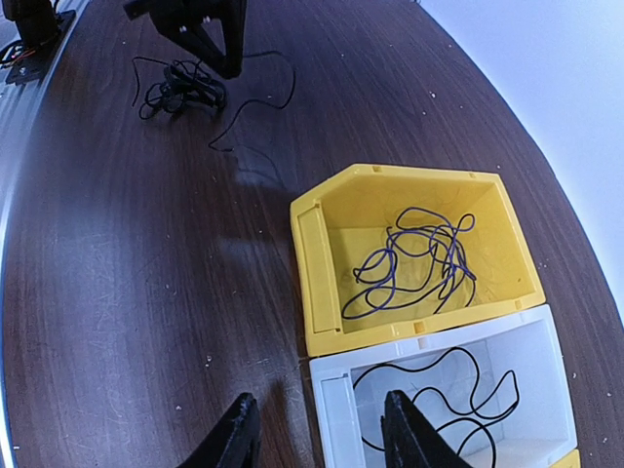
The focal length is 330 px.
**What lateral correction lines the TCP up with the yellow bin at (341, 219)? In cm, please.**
Probably 1.9 cm right.

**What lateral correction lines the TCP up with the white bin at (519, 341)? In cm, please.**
Probably 16.3 cm right.

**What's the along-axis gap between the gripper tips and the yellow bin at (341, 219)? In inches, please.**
Around 7.7 in forward.

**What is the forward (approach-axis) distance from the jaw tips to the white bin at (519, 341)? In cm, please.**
10.8 cm forward.

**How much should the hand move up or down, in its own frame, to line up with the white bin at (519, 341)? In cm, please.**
It's 8.5 cm down in the gripper's frame.

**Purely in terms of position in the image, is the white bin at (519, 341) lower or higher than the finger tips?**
The white bin at (519, 341) is higher in the image.

